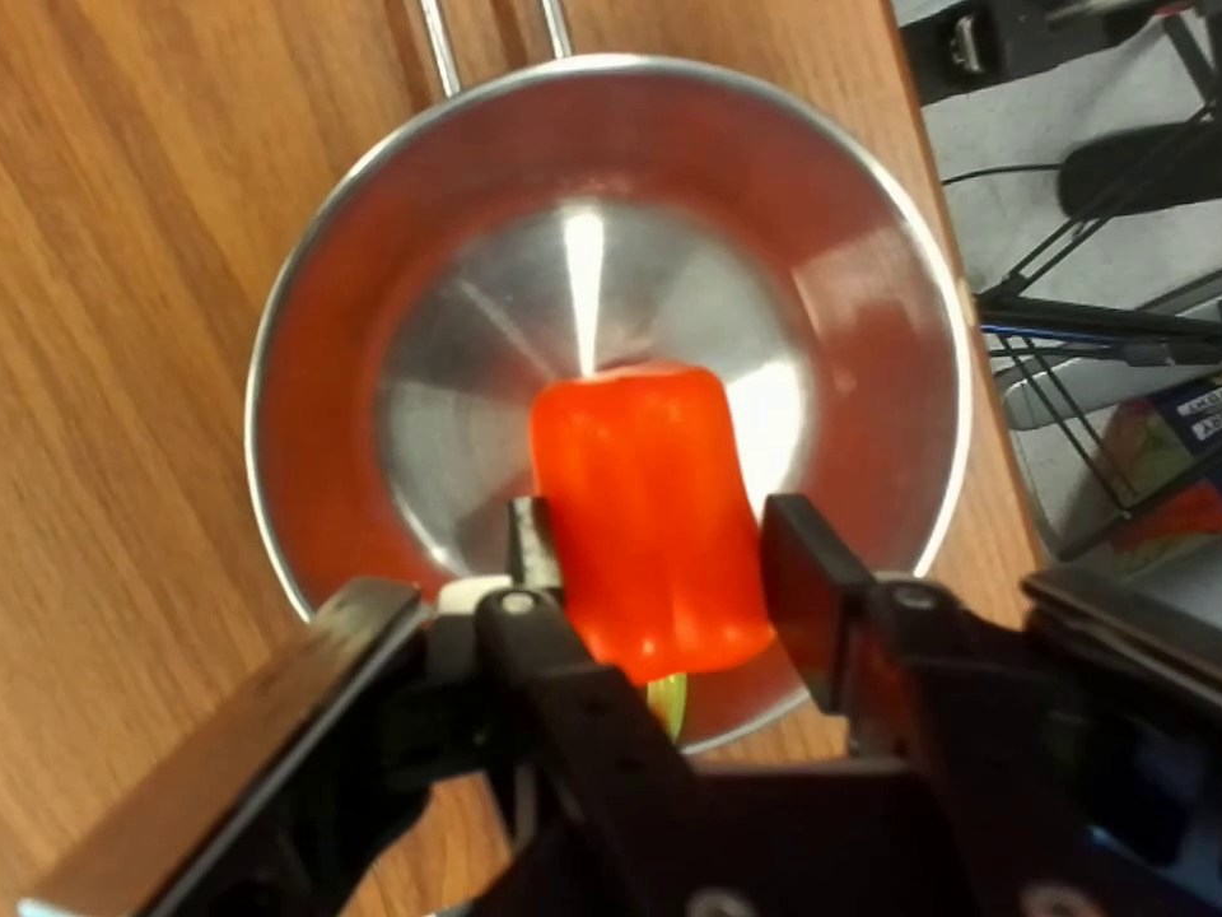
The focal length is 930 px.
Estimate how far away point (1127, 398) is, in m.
0.988
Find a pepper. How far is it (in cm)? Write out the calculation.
Location: (635, 462)
Edges: (614, 371), (685, 671)
Size in pixels = sqrt((685 - 614)^2 + (671 - 371)^2) = 308 px
Actual size: about 5.6 cm
Distance from the camera = focal length * actual size / size in pixels = 930 * 5.6 / 308 = 16.9 cm
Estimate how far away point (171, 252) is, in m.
0.196
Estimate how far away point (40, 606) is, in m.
0.214
